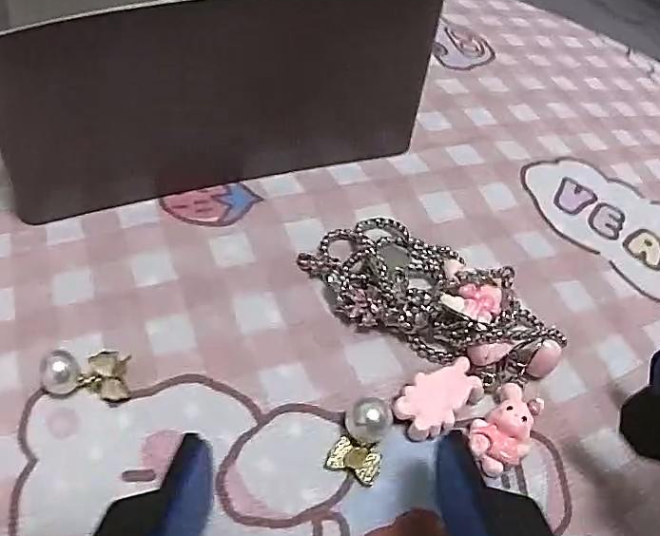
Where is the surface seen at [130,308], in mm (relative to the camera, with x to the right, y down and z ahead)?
(-54, 11, 152)

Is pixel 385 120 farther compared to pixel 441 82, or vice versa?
pixel 441 82

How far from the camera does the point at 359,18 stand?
0.533ft

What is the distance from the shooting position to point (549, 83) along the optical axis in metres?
0.27

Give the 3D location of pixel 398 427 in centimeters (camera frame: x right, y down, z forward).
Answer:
(1.7, 3.8, 13.8)

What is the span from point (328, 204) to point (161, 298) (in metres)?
0.06

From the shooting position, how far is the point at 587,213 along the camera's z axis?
20.4cm

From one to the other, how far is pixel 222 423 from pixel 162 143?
0.09 meters

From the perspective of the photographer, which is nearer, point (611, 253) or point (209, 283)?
point (209, 283)

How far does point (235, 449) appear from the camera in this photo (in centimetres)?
12.9

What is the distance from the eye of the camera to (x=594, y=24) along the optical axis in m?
0.86

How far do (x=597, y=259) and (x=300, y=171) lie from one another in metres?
0.11

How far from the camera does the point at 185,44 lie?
147mm

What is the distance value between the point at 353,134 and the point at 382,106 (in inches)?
0.55

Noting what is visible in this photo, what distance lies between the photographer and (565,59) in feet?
0.98

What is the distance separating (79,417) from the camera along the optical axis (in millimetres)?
129

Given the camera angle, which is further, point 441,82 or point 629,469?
point 441,82

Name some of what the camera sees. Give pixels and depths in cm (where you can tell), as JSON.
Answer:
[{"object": "grey metal tin", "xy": [206, 93], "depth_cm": 16.1}, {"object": "pearl earring", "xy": [360, 440], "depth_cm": 13.2}, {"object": "tangled silver chain necklace", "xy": [397, 283]}]
